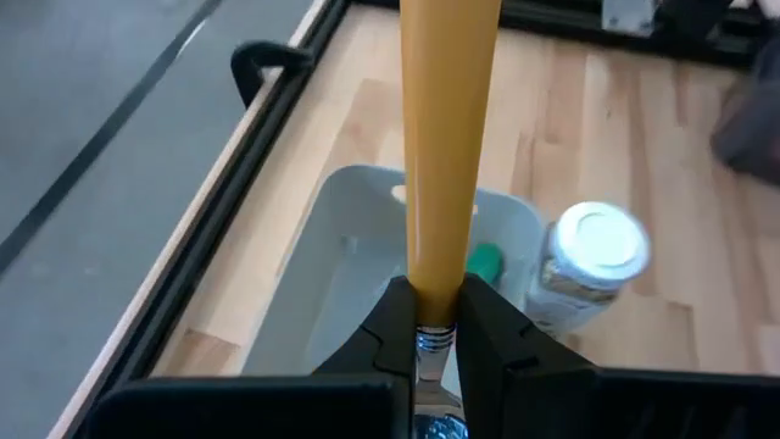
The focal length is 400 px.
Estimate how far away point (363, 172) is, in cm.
27.3
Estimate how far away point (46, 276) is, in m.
1.205
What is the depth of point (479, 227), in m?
0.284
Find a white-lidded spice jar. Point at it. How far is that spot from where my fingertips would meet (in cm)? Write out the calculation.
Where the fingertips would meet: at (430, 292), depth ≈ 11.0 cm
White-lidded spice jar: at (597, 242), depth ≈ 19.5 cm
Ahead = object depth - fingertip depth = 19.5 - 11.0 = 8.5 cm
Right of the fingertips ≈ 9.1 cm
Down from the fingertips ≈ -1.0 cm
Total distance = √(ahead² + right² + down²) = √(8.5² + 9.1² + (-1.0)²) = 12.5 cm
